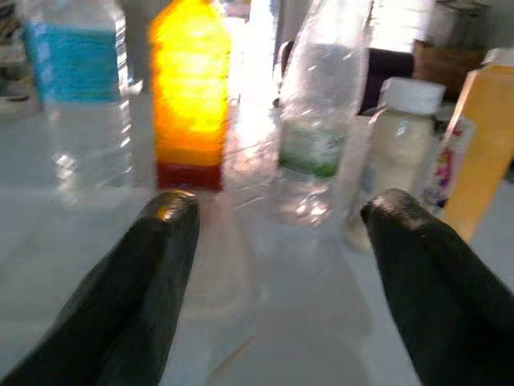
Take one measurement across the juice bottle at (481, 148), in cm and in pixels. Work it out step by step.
Actual size ≈ 15.0 cm
Endpoints: (474, 230), (491, 52)
Size in the image = √((491 − 474)² + (230 − 52)²) = 179 px
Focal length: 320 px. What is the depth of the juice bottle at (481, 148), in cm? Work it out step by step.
Depth = focal length × actual size ÷ size in the image = 320 × 15.0 ÷ 179 = 26.8 cm
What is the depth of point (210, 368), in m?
0.16
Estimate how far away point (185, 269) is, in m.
0.08
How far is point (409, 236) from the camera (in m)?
0.07
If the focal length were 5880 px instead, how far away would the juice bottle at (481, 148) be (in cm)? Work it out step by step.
Depth = focal length × actual size ÷ size in the image = 5880 × 15.0 ÷ 179 = 492.7 cm
